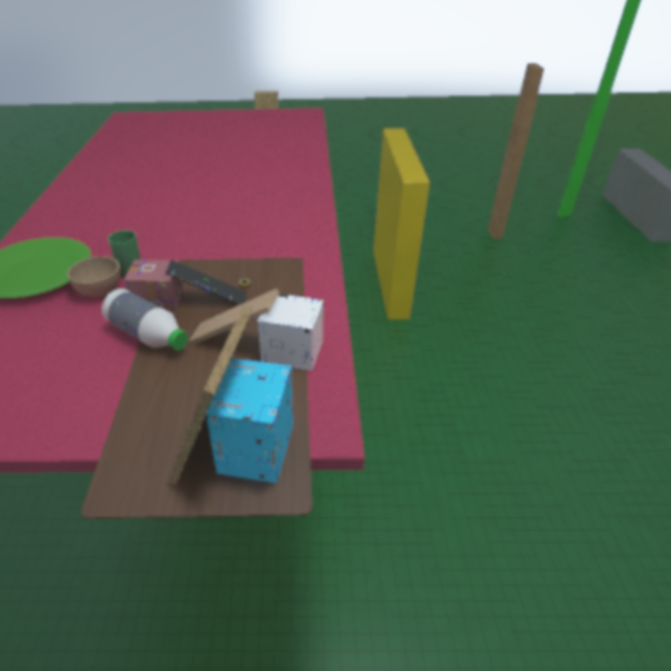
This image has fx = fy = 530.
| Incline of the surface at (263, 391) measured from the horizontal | 0° |
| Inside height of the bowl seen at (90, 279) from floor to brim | 4.0 cm |
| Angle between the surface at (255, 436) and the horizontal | 90° |
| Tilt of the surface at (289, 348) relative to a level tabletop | 90° |
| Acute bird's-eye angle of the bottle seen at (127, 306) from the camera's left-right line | 34° |
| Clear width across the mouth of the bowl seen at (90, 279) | 8.3 cm |
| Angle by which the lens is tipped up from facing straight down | 51° |
